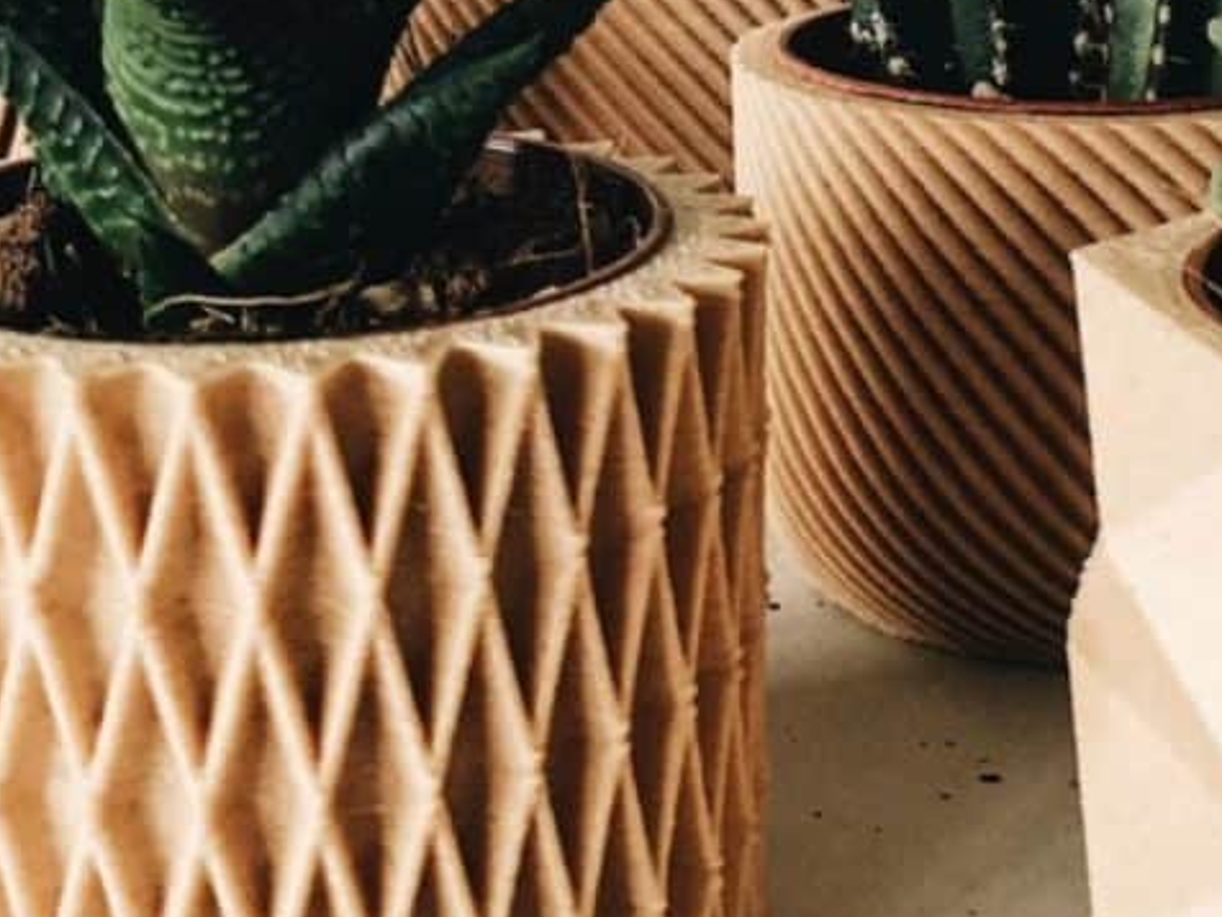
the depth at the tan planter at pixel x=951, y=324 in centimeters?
57.5

